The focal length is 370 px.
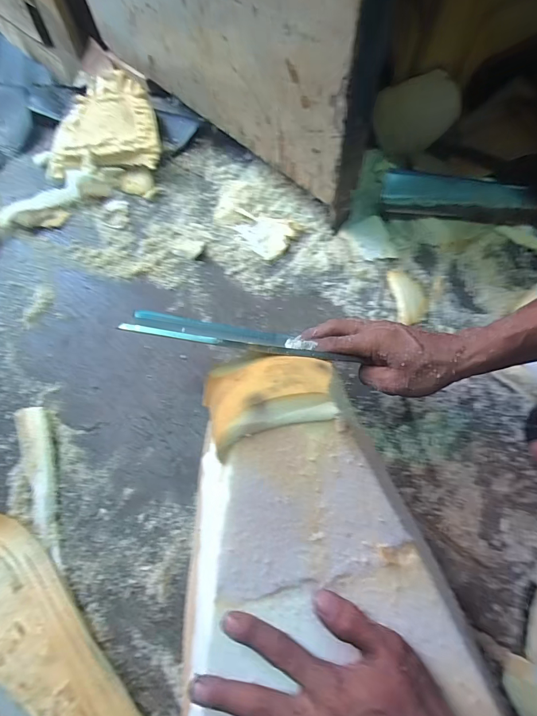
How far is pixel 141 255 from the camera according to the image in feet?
1.849

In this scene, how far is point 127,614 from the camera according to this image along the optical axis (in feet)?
1.281

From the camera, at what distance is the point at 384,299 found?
1.751 feet

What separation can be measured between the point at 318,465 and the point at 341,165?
37.6cm

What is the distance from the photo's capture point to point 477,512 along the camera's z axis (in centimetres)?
42.6

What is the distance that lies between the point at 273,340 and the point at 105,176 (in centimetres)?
42.2

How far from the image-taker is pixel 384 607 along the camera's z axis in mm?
286

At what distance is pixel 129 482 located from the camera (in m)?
0.442

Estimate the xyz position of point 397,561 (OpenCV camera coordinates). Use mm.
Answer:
(102, 161, 290)

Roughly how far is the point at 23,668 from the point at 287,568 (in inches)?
11.19

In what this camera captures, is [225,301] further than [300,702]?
Yes

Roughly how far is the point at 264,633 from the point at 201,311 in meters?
0.388

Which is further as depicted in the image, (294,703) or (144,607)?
(144,607)

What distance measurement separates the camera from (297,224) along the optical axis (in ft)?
1.902

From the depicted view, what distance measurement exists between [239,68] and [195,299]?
30.2 centimetres

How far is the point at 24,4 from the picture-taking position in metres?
0.761

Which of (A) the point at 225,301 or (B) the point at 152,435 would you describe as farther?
(A) the point at 225,301

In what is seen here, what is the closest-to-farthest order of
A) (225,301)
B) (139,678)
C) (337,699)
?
(337,699) < (139,678) < (225,301)

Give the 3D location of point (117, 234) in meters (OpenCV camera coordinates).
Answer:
(-0.236, -0.193, 0.577)

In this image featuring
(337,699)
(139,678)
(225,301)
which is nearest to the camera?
(337,699)

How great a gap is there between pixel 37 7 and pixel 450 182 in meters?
0.867

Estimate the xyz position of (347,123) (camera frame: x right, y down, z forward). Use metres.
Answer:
(0.089, -0.265, 0.416)

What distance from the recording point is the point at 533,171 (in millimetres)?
578
